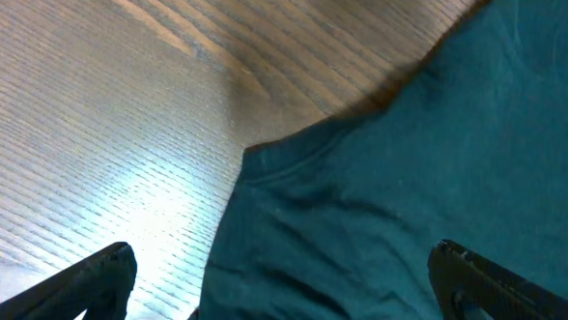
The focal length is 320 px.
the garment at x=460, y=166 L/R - right
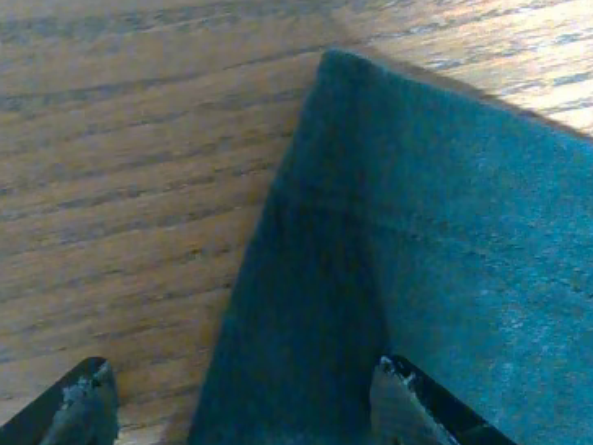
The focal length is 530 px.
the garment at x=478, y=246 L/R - right
